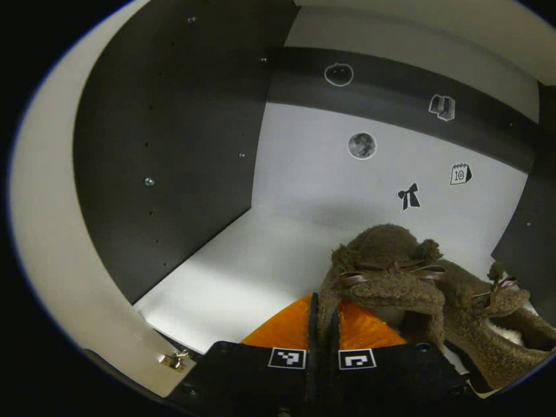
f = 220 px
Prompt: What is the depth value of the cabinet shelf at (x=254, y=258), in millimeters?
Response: Its depth is about 263 mm.

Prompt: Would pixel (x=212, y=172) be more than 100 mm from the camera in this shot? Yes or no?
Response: Yes.

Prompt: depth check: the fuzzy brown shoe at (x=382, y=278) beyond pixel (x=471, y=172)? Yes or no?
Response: No.

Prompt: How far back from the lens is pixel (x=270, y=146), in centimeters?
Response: Around 32.2 cm.

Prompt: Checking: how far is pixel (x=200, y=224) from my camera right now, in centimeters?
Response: It's about 24.6 cm away.

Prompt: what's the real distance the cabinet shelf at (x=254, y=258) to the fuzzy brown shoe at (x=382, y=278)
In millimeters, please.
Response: Approximately 178 mm.

